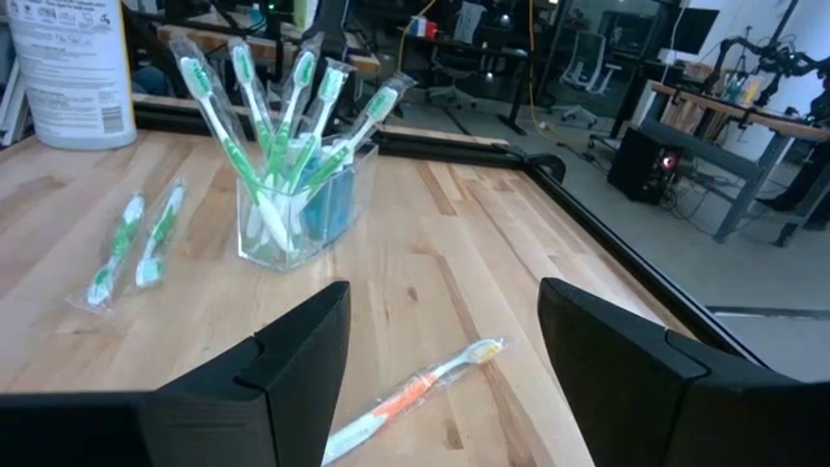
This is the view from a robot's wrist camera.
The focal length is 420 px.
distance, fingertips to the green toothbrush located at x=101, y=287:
315 mm
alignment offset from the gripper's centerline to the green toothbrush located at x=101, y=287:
left 241 mm / down 93 mm
